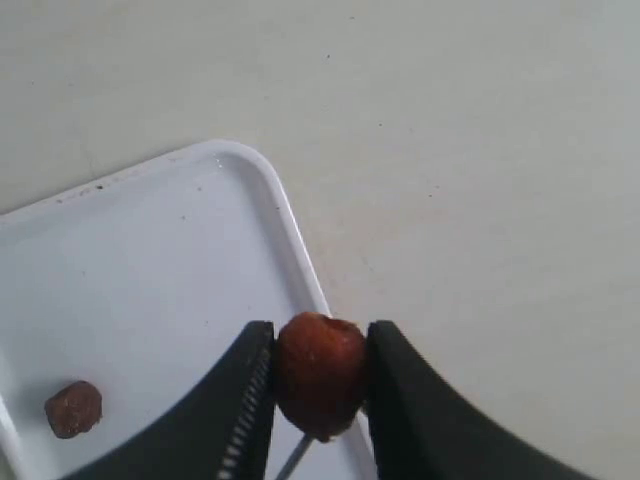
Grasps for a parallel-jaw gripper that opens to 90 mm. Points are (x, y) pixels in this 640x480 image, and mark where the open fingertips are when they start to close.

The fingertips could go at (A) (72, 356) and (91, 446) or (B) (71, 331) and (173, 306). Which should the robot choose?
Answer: A

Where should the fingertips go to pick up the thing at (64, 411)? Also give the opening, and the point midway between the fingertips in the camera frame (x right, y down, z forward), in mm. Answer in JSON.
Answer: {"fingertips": [[47, 371], [116, 433]], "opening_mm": 49, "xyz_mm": [-124, 96, 262]}

